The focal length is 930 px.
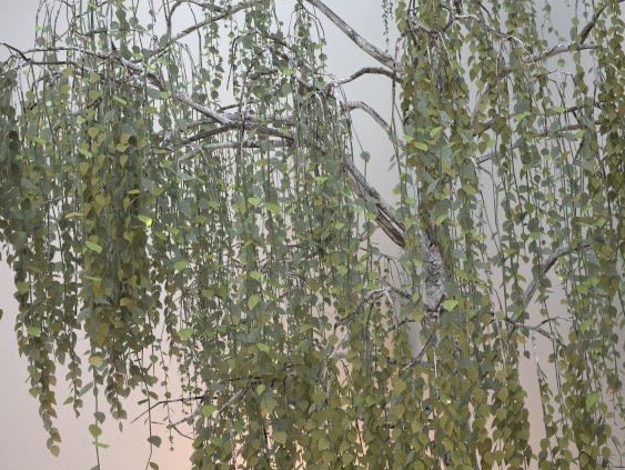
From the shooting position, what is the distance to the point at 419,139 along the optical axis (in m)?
1.70

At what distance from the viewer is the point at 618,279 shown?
1.91 m

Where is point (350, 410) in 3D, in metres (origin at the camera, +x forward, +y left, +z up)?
(1.58, -0.06, -0.29)

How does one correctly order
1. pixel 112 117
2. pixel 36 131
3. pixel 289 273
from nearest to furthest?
pixel 112 117 < pixel 36 131 < pixel 289 273

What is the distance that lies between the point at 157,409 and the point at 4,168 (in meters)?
1.85

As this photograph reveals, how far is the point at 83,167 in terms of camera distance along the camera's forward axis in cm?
201

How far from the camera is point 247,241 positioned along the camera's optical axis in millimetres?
1871

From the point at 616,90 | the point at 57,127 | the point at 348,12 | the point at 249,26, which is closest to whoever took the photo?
the point at 616,90

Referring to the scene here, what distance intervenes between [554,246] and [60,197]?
111 cm

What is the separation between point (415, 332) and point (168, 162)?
4.67ft

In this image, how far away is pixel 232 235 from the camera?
2.25 m

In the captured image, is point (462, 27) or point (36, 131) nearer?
point (36, 131)

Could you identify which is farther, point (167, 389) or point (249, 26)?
point (167, 389)

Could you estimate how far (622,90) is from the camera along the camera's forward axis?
183 cm

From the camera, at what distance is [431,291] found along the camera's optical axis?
2.64m

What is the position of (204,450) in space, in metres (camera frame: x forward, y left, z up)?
(1.98, 0.21, -0.43)

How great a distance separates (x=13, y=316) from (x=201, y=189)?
5.55 ft

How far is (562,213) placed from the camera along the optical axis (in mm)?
3088

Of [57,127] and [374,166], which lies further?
[374,166]

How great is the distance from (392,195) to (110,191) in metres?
1.60

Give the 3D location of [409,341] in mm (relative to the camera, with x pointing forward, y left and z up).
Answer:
(3322, -319, -365)

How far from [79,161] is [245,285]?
37cm

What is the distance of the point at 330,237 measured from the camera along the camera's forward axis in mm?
1960
